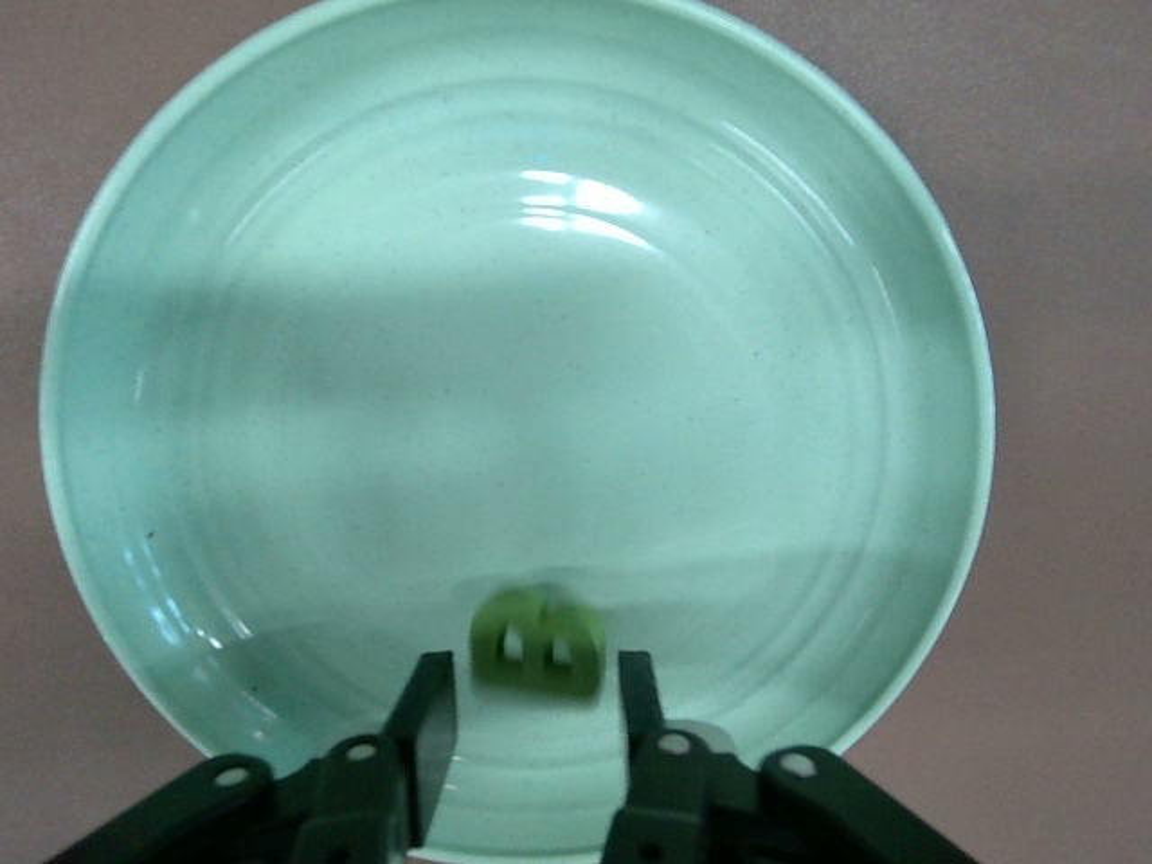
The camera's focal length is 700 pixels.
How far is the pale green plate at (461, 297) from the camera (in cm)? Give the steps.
Actual size ~ 18.9 cm
Edge pixels: (43, 391), (988, 372)
Size in pixels = sqrt((988 - 43)**2 + (391 - 372)**2) = 945 px
Depth = focal length * actual size / size in pixels = 700 * 18.9 / 945 = 14.0 cm
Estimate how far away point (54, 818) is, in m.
0.20
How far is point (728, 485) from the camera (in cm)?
16.7
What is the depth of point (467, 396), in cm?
16.1
